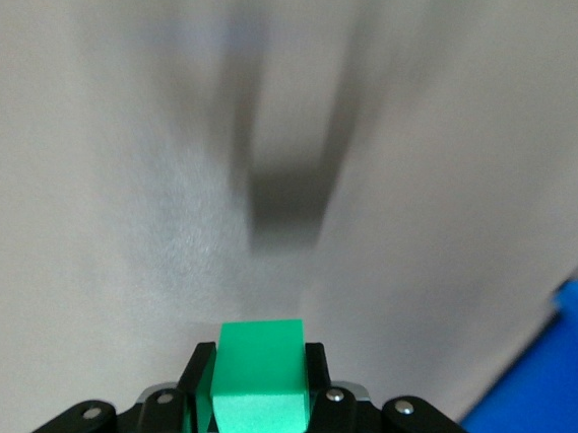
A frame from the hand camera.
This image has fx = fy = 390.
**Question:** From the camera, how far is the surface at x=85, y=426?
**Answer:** Approximately 101 mm.

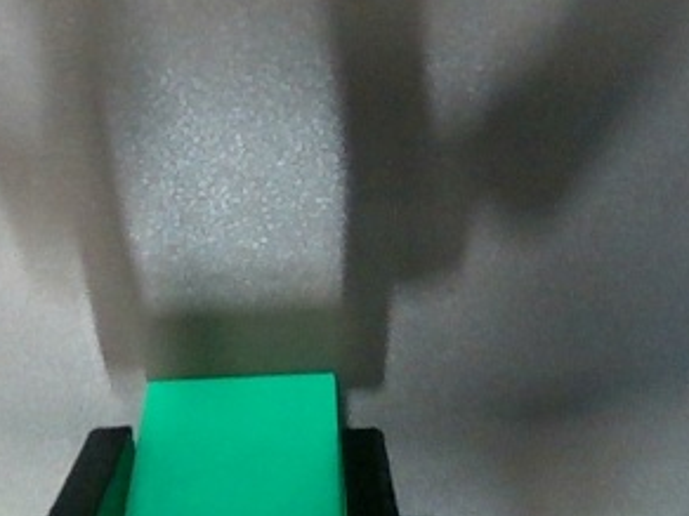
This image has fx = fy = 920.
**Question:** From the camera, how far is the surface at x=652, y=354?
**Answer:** Approximately 180 mm.

